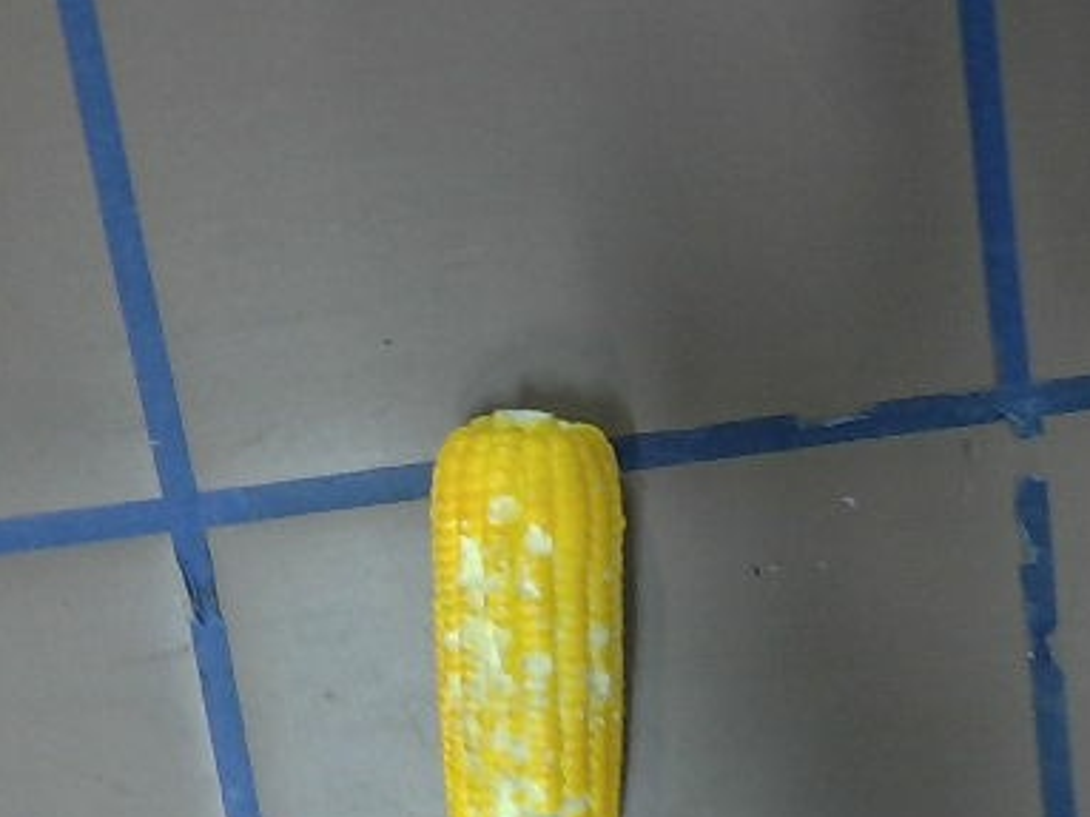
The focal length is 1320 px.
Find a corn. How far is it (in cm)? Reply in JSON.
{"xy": [527, 525], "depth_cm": 32.7}
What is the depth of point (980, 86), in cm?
35.6
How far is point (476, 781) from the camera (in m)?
0.343
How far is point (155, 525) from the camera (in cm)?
37.3
